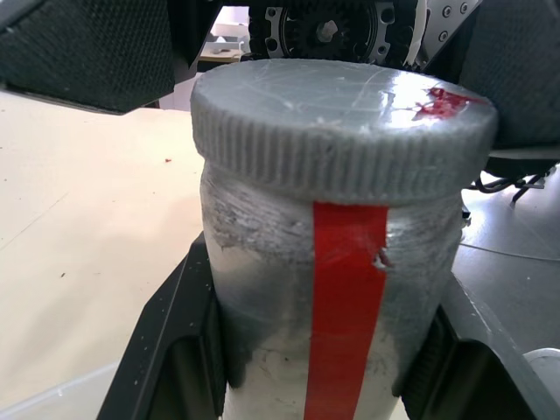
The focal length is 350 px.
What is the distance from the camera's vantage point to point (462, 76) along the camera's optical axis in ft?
0.232

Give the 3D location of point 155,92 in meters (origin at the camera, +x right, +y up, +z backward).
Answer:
(-0.029, 0.027, -0.078)

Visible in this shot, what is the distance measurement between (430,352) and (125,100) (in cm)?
7.8

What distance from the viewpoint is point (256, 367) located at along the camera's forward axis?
64 millimetres

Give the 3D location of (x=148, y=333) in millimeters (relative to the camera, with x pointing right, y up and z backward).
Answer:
(-23, -21, -59)

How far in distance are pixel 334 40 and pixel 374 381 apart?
0.373 feet

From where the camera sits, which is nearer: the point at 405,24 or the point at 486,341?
the point at 486,341

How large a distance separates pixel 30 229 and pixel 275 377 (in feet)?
1.143

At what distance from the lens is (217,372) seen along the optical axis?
65mm

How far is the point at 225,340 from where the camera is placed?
6.8cm

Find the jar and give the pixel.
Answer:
(328, 324)

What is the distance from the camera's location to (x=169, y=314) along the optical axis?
6.1 centimetres

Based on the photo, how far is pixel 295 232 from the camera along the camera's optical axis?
5.3 centimetres

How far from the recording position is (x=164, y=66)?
0.076m

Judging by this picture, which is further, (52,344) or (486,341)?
(52,344)

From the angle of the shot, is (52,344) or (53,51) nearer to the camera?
(53,51)

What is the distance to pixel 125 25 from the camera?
0.209ft
